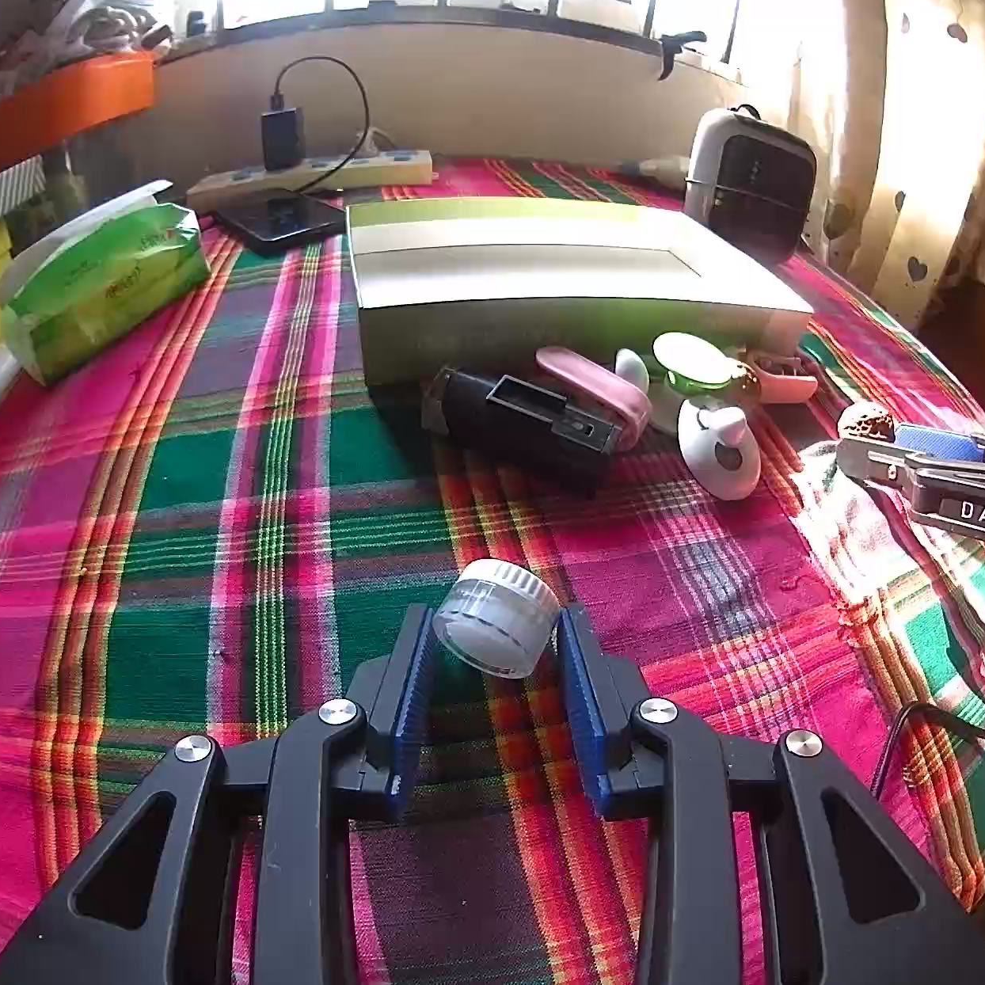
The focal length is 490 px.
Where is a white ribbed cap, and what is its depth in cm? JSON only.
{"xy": [505, 575], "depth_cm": 11.3}
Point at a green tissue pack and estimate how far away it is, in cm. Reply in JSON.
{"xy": [99, 289], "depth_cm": 18.8}
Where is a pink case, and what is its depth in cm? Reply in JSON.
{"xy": [594, 392], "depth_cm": 16.5}
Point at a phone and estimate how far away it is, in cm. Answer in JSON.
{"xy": [281, 220], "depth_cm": 30.3}
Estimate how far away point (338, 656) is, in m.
0.120
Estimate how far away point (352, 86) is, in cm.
41.7
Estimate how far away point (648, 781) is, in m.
0.064
